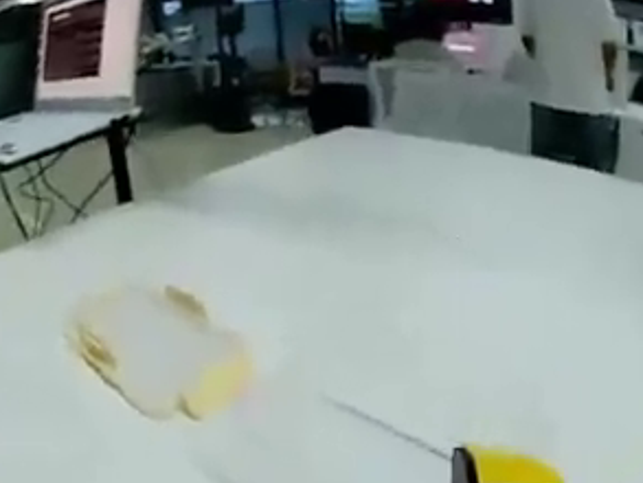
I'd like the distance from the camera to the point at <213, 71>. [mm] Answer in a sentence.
The estimated depth of the point at <213, 71> from the camera is 5096 millimeters.

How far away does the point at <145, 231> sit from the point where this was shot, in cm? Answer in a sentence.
The point at <145, 231> lies at roughly 61.8 centimeters from the camera.

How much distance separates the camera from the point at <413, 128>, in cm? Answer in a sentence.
The camera is separated from the point at <413, 128> by 146.8 centimeters.

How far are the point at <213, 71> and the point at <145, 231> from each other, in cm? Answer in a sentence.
In the real scene, the point at <213, 71> and the point at <145, 231> are separated by 498.8 centimeters, point to point.

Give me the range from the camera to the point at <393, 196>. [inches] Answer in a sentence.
The point at <393, 196> lies at roughly 29.9 inches from the camera.

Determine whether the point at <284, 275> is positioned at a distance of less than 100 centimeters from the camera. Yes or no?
Yes.

